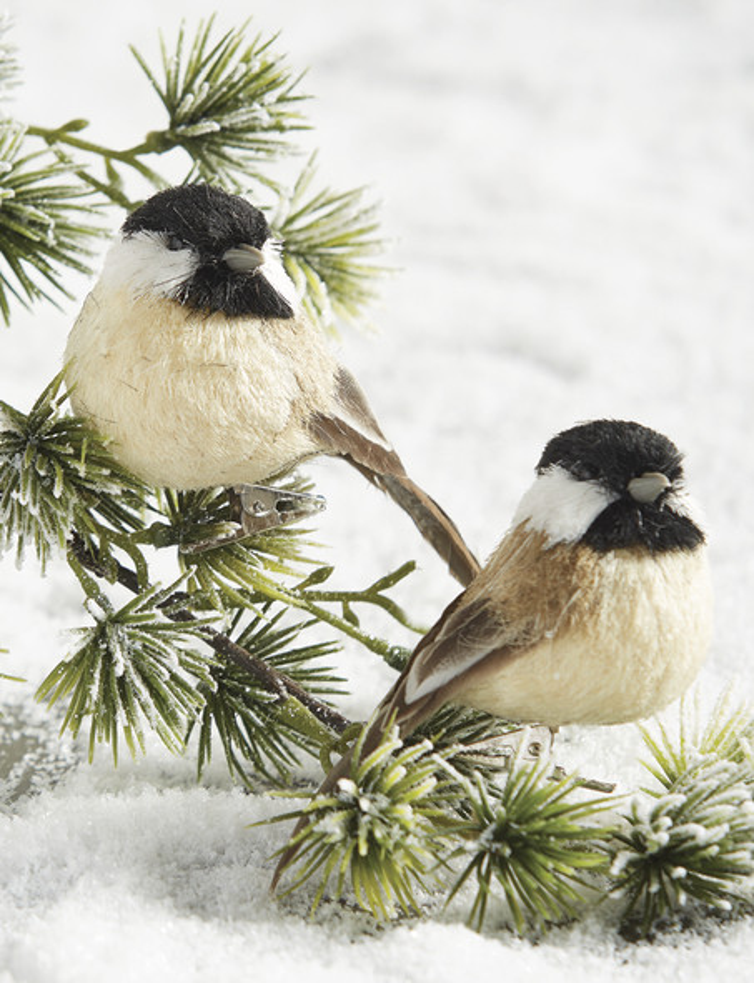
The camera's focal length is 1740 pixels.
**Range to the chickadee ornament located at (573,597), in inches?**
I'd say 14.7 inches.

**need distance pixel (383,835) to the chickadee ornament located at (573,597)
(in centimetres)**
About 6.4 centimetres.

